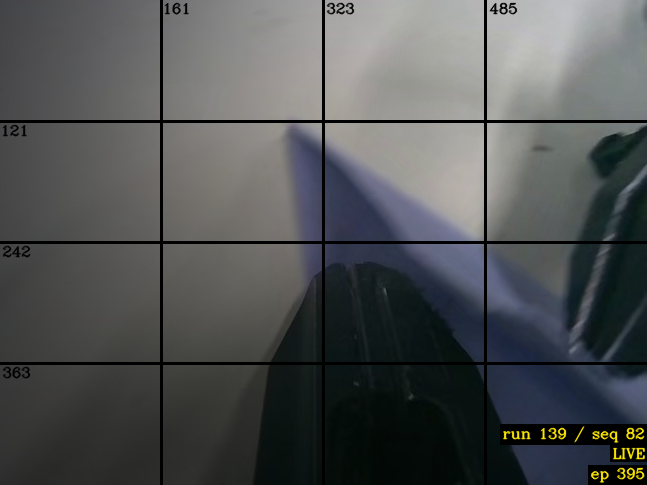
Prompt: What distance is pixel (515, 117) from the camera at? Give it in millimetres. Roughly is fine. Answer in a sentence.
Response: It's 142 mm away.

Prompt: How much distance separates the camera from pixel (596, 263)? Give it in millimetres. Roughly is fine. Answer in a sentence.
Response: That's 67 mm.

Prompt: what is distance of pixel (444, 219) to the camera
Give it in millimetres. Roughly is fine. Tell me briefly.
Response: 112 mm.

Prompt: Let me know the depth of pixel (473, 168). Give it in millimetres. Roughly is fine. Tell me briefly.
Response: About 127 mm from the camera.

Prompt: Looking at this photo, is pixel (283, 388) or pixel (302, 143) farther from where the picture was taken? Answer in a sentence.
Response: Pixel (302, 143) lies farther out.

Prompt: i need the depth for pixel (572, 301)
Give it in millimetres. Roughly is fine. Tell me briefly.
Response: Around 69 mm.

